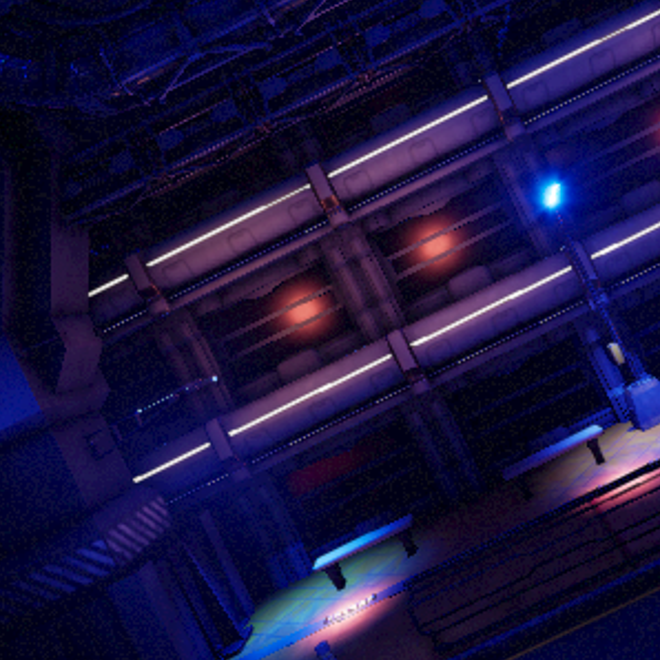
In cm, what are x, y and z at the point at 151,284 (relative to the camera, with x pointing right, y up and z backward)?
(-427, 119, -1846)

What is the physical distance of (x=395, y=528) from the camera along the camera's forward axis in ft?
53.3

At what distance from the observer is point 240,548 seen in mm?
19832

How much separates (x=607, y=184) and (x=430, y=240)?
491cm

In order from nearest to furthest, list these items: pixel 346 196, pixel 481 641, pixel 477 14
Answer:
pixel 481 641 < pixel 477 14 < pixel 346 196

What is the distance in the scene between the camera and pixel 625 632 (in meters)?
9.37

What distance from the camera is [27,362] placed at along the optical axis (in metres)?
15.9

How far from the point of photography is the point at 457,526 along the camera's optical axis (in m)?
16.6

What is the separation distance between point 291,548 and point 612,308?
10389 mm

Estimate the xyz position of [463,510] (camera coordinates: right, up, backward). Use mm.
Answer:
(3420, -4424, -17454)

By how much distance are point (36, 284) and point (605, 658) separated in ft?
43.0

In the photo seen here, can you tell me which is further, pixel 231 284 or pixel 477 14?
pixel 231 284

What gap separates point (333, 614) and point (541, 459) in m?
5.51

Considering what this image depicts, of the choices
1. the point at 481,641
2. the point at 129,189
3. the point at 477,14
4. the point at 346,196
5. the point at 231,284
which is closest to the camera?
the point at 481,641

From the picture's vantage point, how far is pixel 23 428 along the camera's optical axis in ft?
51.8

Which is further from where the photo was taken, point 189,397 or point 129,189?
point 189,397

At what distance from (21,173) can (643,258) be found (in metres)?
14.3

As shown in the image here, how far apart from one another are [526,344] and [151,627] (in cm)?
1065

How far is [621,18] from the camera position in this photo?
16243 mm

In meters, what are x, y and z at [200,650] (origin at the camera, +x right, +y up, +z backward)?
(-2.56, -6.67, -15.83)

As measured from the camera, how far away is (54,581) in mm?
15665

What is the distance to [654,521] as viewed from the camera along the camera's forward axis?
11.5 m
